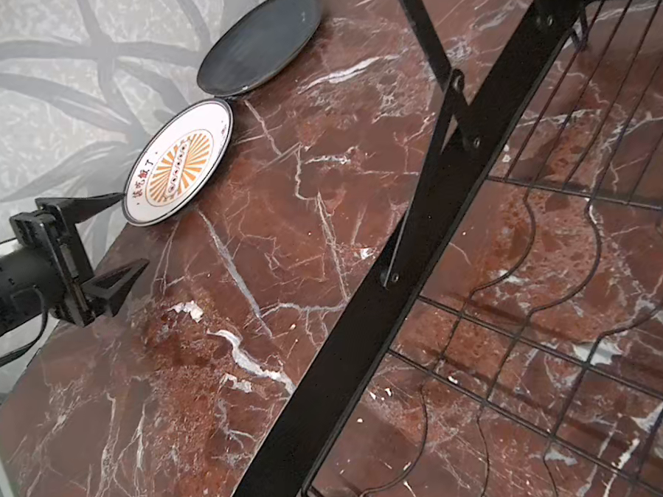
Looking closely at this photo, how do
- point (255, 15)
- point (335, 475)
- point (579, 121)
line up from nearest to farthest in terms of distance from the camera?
point (335, 475), point (579, 121), point (255, 15)

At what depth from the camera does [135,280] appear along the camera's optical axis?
0.512 meters

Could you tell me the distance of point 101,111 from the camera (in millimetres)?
664

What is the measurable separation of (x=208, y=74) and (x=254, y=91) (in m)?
0.100

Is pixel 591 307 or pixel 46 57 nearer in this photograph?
pixel 591 307

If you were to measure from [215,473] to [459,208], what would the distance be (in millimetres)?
250

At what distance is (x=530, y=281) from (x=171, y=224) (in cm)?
40.5

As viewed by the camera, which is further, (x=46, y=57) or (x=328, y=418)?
(x=46, y=57)

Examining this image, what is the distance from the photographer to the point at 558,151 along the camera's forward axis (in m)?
0.352

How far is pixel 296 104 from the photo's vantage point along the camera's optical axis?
0.558m

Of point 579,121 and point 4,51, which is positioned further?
point 4,51

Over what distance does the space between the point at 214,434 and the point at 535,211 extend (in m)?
0.281

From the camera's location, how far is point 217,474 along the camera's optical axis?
36.0cm

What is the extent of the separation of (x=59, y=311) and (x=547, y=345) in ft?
1.365

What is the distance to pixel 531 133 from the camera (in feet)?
1.210

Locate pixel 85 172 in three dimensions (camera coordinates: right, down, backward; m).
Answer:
(-0.340, -0.096, -0.666)

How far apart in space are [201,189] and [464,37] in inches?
12.38

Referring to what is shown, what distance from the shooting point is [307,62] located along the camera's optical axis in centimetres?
59.3

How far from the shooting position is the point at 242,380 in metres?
0.394

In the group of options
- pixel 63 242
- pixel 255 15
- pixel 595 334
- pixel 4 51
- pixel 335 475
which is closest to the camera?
pixel 595 334

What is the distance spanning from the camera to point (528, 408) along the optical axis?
27.7 cm

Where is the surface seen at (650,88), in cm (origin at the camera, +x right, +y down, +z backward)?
(20.6, -9.6, -34.0)

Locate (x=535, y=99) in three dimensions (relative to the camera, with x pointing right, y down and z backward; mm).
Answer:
(151, -103, -386)
